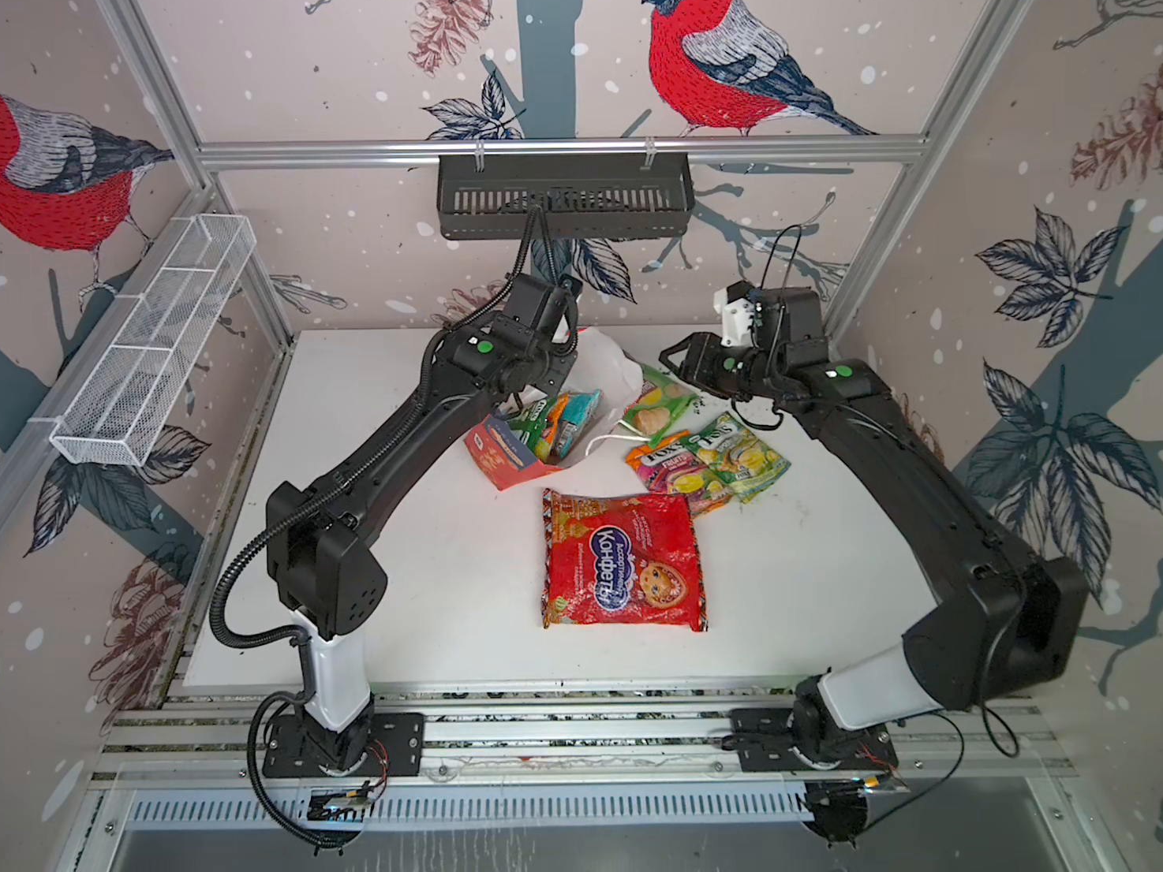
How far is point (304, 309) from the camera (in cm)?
122.8
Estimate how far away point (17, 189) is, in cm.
64.8
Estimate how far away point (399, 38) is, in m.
0.840
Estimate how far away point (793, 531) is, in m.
0.955
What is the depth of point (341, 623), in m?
0.493
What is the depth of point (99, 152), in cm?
77.3
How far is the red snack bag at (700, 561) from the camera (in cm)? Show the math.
Edge pixels: (689, 493), (710, 629)
Actual span ≈ 20.3 cm
Span in pixels = √((710 - 689)² + (629 - 493)²) = 138 px
Focal length ≈ 570 px
Distance = focal length × actual span / span in pixels = 570 × 20.3 / 138 = 83.8 cm
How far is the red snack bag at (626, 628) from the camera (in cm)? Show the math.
Edge pixels: (543, 627), (710, 629)
Actual span ≈ 23.5 cm
Span in pixels = √((710 - 543)² + (629 - 627)²) = 167 px
Distance = focal length × actual span / span in pixels = 570 × 23.5 / 167 = 80.2 cm
